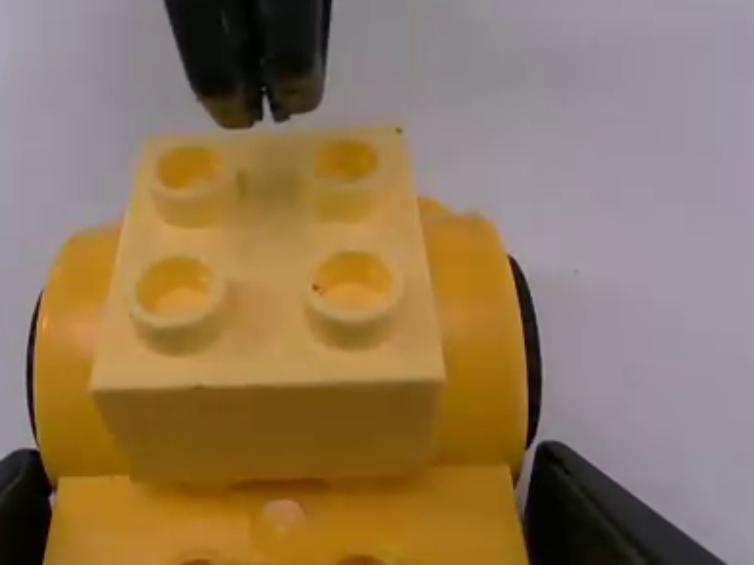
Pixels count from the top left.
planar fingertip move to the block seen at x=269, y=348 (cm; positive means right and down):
[-0.2, -3.1]
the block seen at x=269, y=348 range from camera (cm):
7.1
